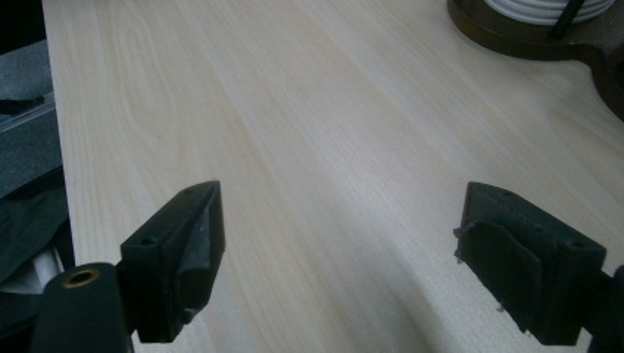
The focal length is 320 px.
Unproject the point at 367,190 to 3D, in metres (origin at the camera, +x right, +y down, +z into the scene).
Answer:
(0.028, 0.006, 0.161)

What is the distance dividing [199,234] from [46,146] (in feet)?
4.24

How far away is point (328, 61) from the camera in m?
0.21

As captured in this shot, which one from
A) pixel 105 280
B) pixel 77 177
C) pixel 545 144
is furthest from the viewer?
pixel 77 177

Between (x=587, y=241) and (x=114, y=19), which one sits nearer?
(x=587, y=241)

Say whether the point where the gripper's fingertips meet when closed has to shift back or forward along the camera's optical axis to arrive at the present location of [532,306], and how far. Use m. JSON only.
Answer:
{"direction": "back", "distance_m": 0.043}

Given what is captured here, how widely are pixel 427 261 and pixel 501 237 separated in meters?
0.07

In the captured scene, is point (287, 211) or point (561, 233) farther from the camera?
point (287, 211)

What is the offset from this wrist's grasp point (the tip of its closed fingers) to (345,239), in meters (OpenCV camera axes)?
(0.007, 0.021, 0.038)

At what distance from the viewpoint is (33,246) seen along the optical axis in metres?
0.28

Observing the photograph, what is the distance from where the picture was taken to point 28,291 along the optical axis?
0.26 m

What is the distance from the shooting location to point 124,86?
0.22 m

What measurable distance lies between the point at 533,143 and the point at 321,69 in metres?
0.13

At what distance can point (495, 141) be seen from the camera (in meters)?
0.16

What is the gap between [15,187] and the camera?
0.97 metres

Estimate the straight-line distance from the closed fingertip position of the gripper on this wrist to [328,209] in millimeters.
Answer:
47

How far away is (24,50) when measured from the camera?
4.282ft

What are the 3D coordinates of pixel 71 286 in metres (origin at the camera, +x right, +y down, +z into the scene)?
(-0.046, 0.021, 0.060)

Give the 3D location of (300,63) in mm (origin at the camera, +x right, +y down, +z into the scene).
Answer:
(-6, -75, 211)

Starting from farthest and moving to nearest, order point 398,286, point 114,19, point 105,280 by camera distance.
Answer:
point 114,19, point 398,286, point 105,280

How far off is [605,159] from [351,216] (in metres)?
0.12

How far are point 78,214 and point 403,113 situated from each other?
190 mm

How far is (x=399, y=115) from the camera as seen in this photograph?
180 millimetres

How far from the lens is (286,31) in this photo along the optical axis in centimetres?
22.9

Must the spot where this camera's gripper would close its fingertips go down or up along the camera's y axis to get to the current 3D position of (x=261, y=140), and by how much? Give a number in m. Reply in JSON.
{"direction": "up", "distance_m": 0.030}

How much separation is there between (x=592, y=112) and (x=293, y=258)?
170mm

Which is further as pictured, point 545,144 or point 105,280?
point 545,144
